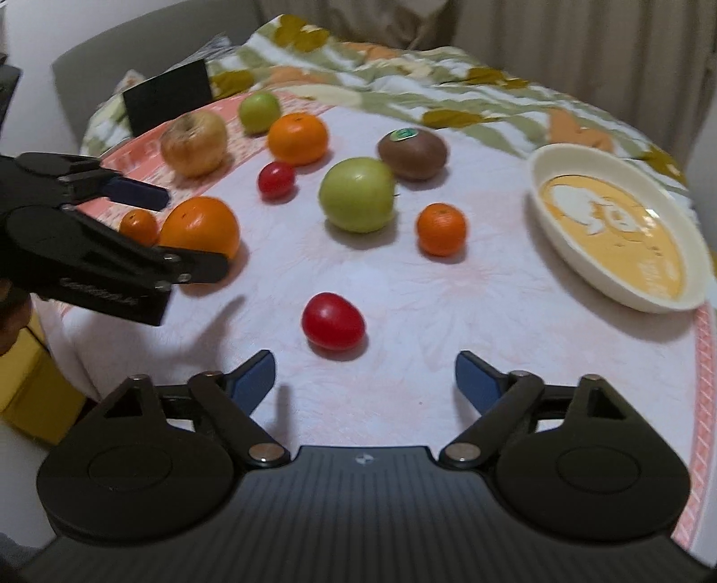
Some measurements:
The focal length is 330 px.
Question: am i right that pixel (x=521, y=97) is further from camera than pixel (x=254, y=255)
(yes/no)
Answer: Yes

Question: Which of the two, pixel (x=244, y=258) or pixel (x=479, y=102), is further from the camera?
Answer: pixel (x=479, y=102)

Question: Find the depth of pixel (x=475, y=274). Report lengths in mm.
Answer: 213

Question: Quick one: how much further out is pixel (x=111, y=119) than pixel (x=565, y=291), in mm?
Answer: 561

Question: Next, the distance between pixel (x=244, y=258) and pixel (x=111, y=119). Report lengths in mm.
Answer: 1028

